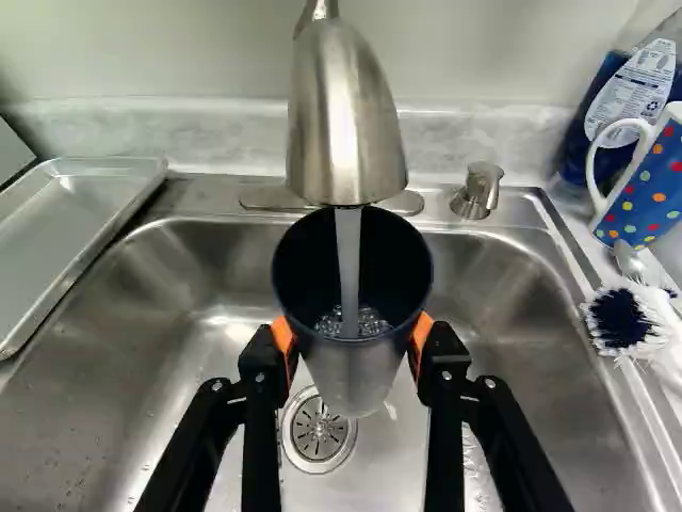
Of the drain and the cup at (626, 207), the camera is closer to the cup.
The span of the tap at (474, 200) from edge to edge is 4 cm.
Between the tap at (474, 200) and the faucet at (344, 148), the more distant from the lens is the tap.
